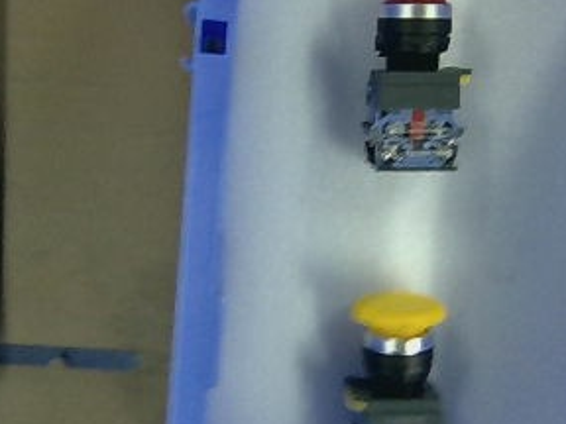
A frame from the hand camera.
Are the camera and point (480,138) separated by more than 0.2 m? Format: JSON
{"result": true}
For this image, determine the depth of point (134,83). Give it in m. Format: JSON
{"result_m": 0.406}
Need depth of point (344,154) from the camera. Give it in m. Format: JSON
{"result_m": 0.387}
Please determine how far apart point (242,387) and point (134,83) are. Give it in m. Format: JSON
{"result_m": 0.144}
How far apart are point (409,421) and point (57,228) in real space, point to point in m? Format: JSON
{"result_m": 0.177}
